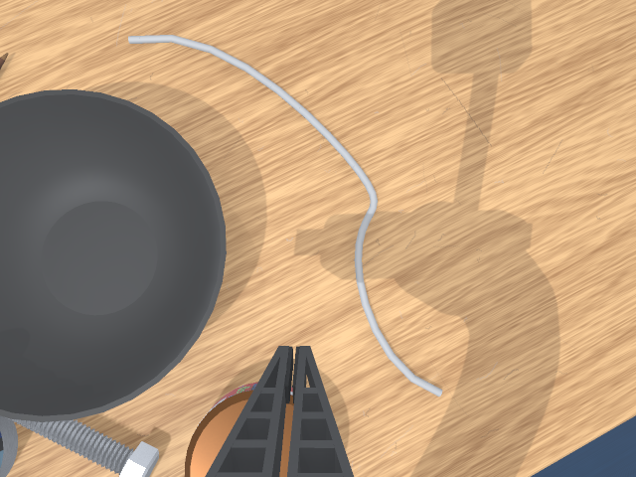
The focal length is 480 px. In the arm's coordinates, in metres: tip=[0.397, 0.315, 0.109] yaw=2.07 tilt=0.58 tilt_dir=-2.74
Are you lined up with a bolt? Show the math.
Bolt: pixel (97, 447)
Going straight down, the gripper lands at: (296, 329)
Gap right in the picture: about -0.114 m
Gap up in the picture: about -0.065 m
Picture right, in the arm's axes = (cos(yaw), sin(yaw)) = (cos(2.07), sin(2.07)) = (-0.479, 0.878)
Picture up, in the arm's axes = (-sin(yaw), cos(yaw)) = (-0.878, -0.479)
Move = gap right * picture right + gap up * picture up = -0.114 * (-0.479, 0.878) + (-0.065) * (-0.878, -0.479) = (0.112, -0.069) m
Goal = tip + move = (0.397, 0.315) + (0.112, -0.069) = (0.509, 0.246) m
Length of the move = sqrt(0.112^2 + (-0.069)^2) = 0.132 m
Lined up (within 0.02 m)? 0.132 >= 0.02, so no
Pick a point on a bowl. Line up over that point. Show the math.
Bowl: pixel (98, 252)
Going straight down, the gripper lands at: (296, 329)
Gap right in the picture: about -0.126 m
Gap up in the picture: about 0.048 m
Picture right, in the arm's axes = (cos(yaw), sin(yaw)) = (cos(2.07), sin(2.07)) = (-0.479, 0.878)
Picture up, in the arm's axes = (-sin(yaw), cos(yaw)) = (-0.878, -0.479)
Move = gap right * picture right + gap up * picture up = -0.126 * (-0.479, 0.878) + 0.048 * (-0.878, -0.479) = (0.018, -0.134) m
Goal = tip + move = (0.397, 0.315) + (0.018, -0.134) = (0.415, 0.181) m
Length of the move = sqrt(0.018^2 + (-0.134)^2) = 0.135 m
Lined up before moving (within 0.02 m)? 0.135 >= 0.02, so no
